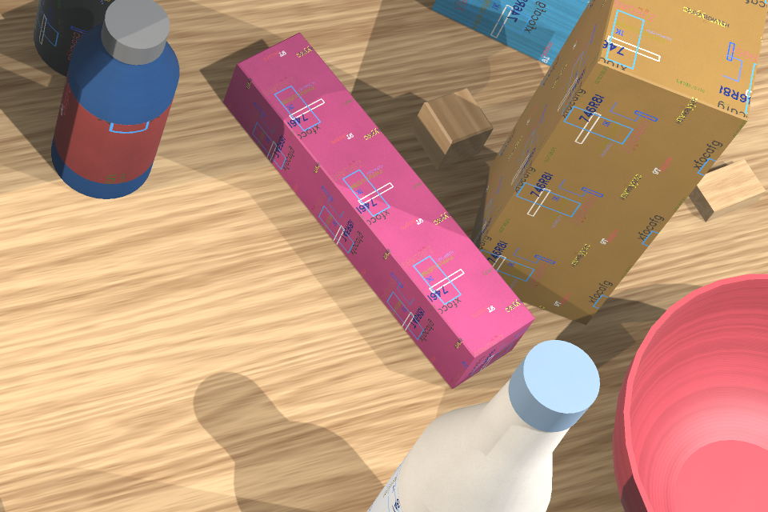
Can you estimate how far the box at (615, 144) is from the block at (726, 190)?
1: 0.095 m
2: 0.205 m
2
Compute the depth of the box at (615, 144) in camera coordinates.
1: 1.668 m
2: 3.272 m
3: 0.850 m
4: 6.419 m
3
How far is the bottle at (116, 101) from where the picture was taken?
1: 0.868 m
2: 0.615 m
1
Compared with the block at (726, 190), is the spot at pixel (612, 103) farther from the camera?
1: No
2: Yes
1
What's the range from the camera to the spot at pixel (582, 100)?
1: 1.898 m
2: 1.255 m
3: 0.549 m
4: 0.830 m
4
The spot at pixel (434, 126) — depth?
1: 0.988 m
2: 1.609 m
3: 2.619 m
1
